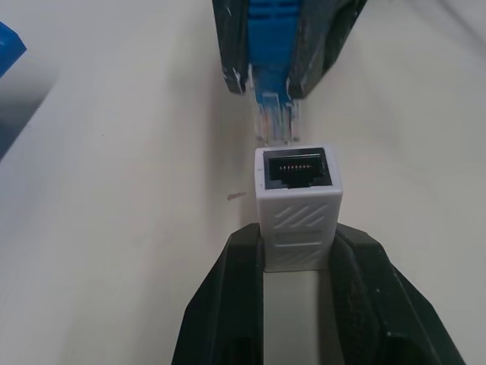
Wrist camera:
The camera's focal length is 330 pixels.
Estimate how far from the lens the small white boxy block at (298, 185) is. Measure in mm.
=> Roughly 80mm from the viewpoint.
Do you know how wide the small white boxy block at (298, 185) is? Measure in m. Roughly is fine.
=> 0.02m
